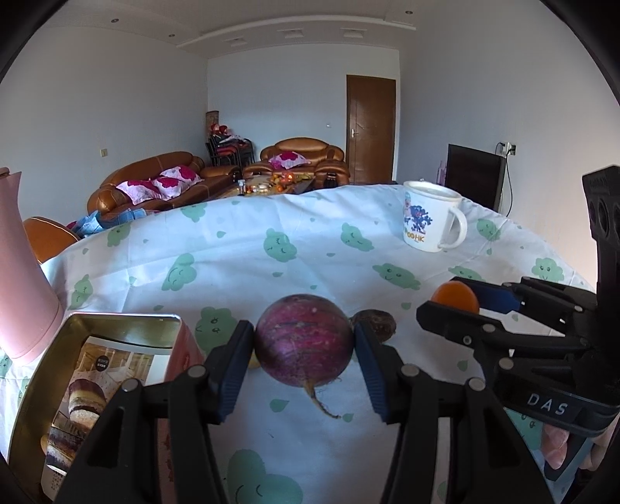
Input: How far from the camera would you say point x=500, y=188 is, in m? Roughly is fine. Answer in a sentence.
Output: In this image, the depth of point x=500, y=188 is roughly 0.98 m.
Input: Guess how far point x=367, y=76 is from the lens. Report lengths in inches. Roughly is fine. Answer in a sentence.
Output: In camera coordinates, point x=367, y=76 has a depth of 121 in.
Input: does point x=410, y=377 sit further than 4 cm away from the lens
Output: yes
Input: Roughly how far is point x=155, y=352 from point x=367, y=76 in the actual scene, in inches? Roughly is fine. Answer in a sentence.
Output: The distance from point x=155, y=352 to point x=367, y=76 is 182 in.
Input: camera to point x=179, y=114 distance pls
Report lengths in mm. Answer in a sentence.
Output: The distance from the camera to point x=179, y=114 is 2888 mm.
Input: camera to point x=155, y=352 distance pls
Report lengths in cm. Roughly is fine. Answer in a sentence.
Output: Point x=155, y=352 lies at roughly 18 cm from the camera.
